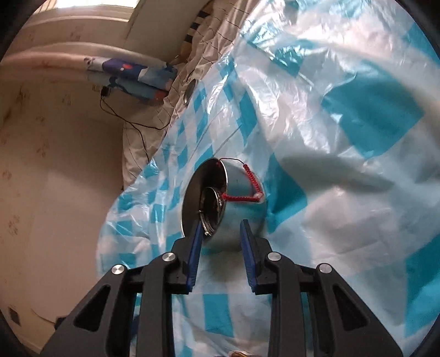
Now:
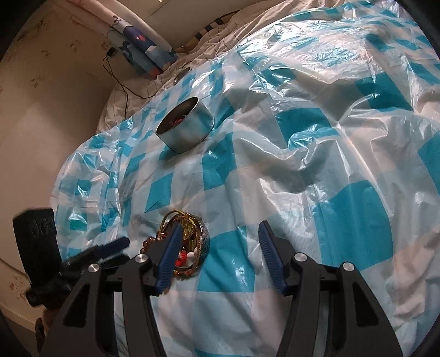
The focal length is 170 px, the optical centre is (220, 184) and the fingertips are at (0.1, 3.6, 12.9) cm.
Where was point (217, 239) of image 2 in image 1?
out of view
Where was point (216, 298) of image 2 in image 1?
out of view
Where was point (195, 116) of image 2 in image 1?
[236, 202]
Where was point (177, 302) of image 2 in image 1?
out of view
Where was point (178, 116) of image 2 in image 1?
[204, 181]
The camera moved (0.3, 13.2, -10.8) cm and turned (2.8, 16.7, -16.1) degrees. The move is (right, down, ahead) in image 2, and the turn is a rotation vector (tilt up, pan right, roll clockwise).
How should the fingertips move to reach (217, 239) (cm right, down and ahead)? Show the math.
Same point in image 1: out of view, so can't triangulate
Estimated depth: about 15.0 cm
Right of the camera: about -0.3 cm
Down from the camera: about 5.1 cm
From the fingertips = (right, down, depth) - fingertips = (-0.3, 5.1, 15.0) - (0.1, 3.6, 12.9) = (-0.4, 1.5, 2.1) cm
Between the fingers? no
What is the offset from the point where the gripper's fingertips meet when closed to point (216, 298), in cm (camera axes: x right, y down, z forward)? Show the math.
Same point in image 1: out of view, so can't triangulate
Estimated depth: about 11.2 cm
Right of the camera: about -0.3 cm
Down from the camera: about 9.1 cm
From the fingertips = (right, down, depth) - fingertips = (-0.3, 9.1, 11.2) - (0.1, 3.6, 12.9) = (-0.4, 5.5, -1.7) cm
Between the fingers? no
